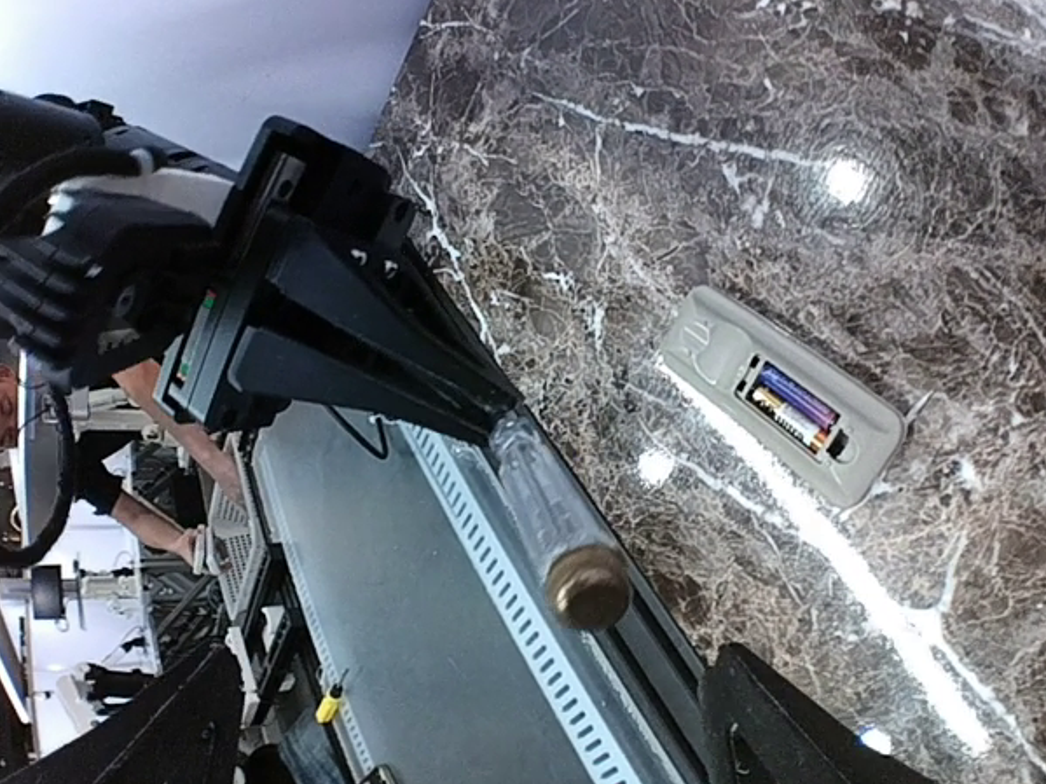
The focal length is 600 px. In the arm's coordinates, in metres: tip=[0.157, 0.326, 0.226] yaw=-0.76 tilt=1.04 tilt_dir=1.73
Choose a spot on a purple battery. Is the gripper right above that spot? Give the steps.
Purple battery: pixel (774, 378)
Where the gripper would land: (866, 525)
Error right in the image ≈ -0.039 m
Error up in the image ≈ 0.068 m
Image right, in the arm's axes = (cos(yaw), sin(yaw)) = (cos(-0.76), sin(-0.76)) = (0.725, -0.689)
Image up, in the arm's axes = (-sin(yaw), cos(yaw)) = (0.689, 0.725)
Move = error right * image right + error up * image up = -0.039 * (0.725, -0.689) + 0.068 * (0.689, 0.725) = (0.019, 0.076) m
Goal = tip + move = (0.157, 0.326) + (0.019, 0.076) = (0.176, 0.402) m
Length of the move = sqrt(0.019^2 + 0.076^2) = 0.078 m
Lined up (within 0.02 m)? 0.078 >= 0.02, so no
